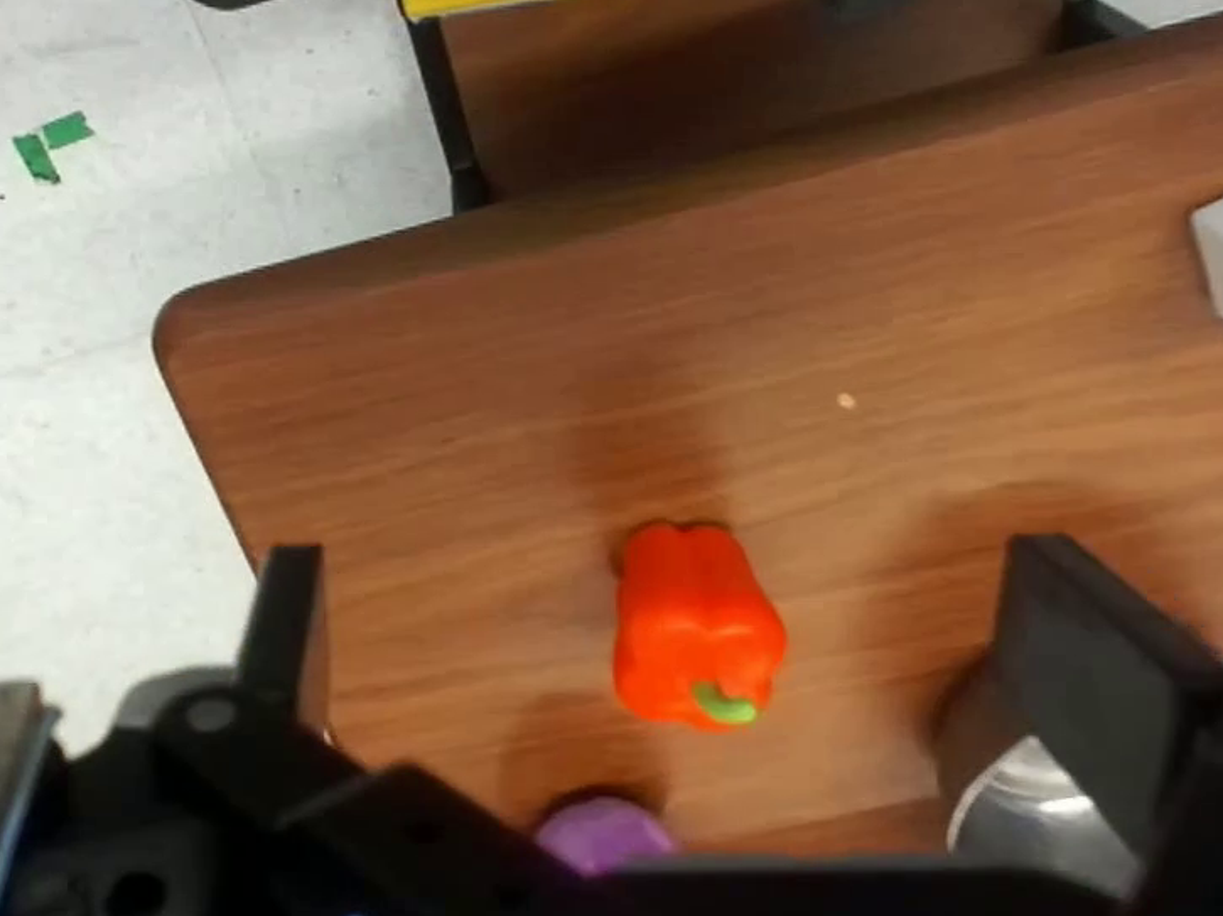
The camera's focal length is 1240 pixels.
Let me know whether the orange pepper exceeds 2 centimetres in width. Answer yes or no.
yes
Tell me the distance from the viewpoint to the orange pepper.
approx. 35.7 centimetres
